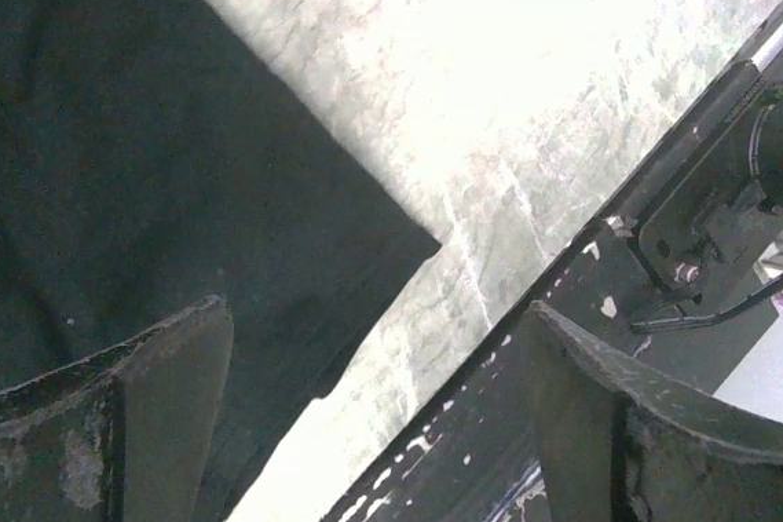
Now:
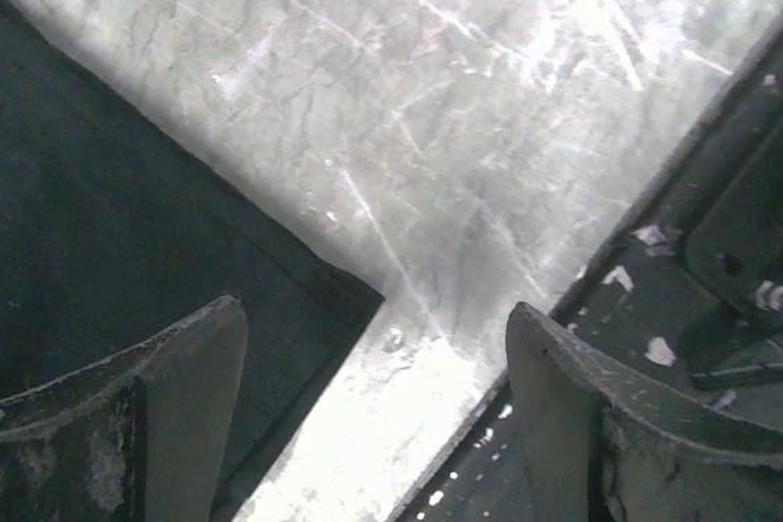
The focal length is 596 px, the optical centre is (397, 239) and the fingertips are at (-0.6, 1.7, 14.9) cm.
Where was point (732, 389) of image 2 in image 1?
[651, 334]
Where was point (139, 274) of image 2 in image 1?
[254, 208]
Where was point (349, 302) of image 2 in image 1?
[411, 245]
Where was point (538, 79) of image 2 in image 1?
[565, 98]
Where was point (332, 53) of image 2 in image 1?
[435, 46]
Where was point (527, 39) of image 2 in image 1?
[562, 68]
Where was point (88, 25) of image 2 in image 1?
out of view
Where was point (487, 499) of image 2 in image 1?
[484, 409]
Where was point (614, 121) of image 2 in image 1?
[605, 138]
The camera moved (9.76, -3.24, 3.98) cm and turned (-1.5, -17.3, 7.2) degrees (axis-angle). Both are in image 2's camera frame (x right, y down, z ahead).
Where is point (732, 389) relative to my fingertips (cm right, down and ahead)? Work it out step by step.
In image 1: (651, 334)
Lens distortion: small
Without the rotation = (651, 334) rotated by (1.5, 17.3, -7.2) degrees = (914, 284)
Shift in x = 914 - 732 = 182 px
Pixels from centre = 914 - 397 = 517 px
Depth = (focal length · move right - pixels from centre · move ahead) / shift = (596 · 9.76 - 517 · 3.98) / 182 = (5816.96 - 2057.66) / 182 = 3759.3 / 182 = 20.7 cm
Right of the camera ≈ 11.8 cm
Down from the camera ≈ 5.3 cm
From the fingertips = (right, down, depth) - fingertips = (11.8, 5.3, 20.7) - (-0.6, 1.7, 14.9) = (12.4, 3.6, 5.8) cm
Would closing now pinch that exact spot? no
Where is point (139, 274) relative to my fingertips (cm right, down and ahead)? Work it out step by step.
In image 1: (254, 208)
Lens distortion: small
Without the rotation = (254, 208) rotated by (1.5, 17.3, -7.2) degrees = (432, 200)
Shift in x = 432 - 139 = 293 px
Pixels from centre = 432 - 397 = 35 px
Depth = (focal length · move right - pixels from centre · move ahead) / shift = (596 · 9.76 - 35 · 3.98) / 293 = (5816.96 - 139.3) / 293 = 5677.66 / 293 = 19.4 cm
Right of the camera = (x - centre x) · depth / focal length = (139 - 397) · 19.4 / 596 = -8.4 cm
Down from the camera = (y - centre y) · depth / focal length = (274 - 239) · 19.4 / 596 = 1.1 cm
From the fingertips = (right, down, depth) - fingertips = (-8.4, 1.1, 19.4) - (-0.6, 1.7, 14.9) = (-7.8, -0.6, 4.5) cm
Would closing now pinch that exact spot? no
